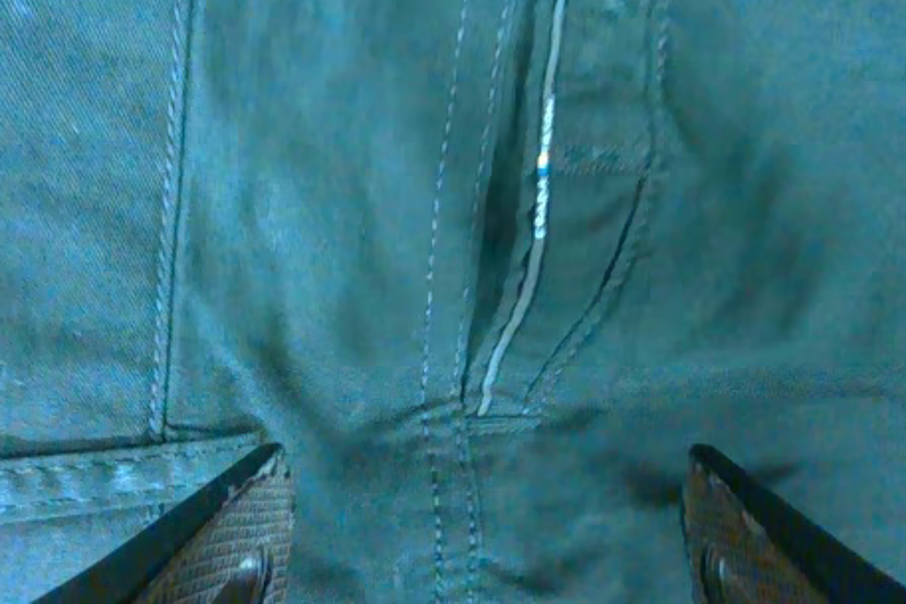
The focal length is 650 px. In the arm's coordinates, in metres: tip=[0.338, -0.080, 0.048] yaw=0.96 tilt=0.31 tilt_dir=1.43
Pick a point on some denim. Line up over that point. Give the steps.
Denim: at (221, 72)
Where the gripper would land: (418, 315)
Error right in the image ≈ -0.037 m
Error up in the image ≈ 0.055 m
Image right, in the arm's axes = (cos(yaw), sin(yaw)) = (cos(0.96), sin(0.96)) = (0.574, 0.819)
Image up, in the arm's axes = (-sin(yaw), cos(yaw)) = (-0.819, 0.574)
Move = error right · image right + error up · image up = -0.037 · (0.574, 0.819) + 0.055 · (-0.819, 0.574) = (-0.066, 0.001) m
Goal = tip + move = (0.338, -0.080) + (-0.066, 0.001) = (0.272, -0.079) m
Distance to move = √((-0.066)² + 0.001²) = 0.066 m
Lined up to begin with (within 0.02 m)? 0.066 ≥ 0.02, so no
